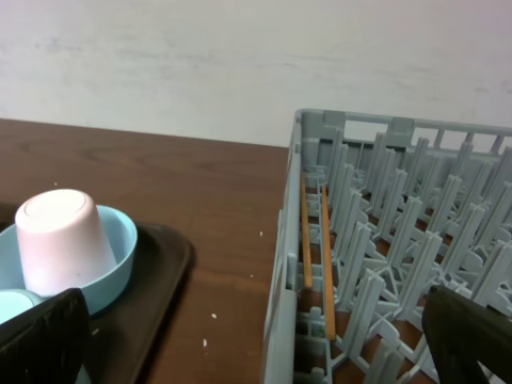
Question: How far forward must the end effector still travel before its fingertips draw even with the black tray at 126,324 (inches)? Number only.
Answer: 5.4

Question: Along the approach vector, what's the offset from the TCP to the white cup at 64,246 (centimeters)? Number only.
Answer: 13.9

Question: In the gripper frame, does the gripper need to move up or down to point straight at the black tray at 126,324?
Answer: down

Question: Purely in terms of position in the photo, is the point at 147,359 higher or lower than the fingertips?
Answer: lower

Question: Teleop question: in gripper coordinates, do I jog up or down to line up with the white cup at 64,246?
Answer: down

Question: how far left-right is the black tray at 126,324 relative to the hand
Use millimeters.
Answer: left: 99

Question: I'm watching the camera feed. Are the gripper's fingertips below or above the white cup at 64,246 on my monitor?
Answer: below

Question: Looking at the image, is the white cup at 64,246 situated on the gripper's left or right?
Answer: left

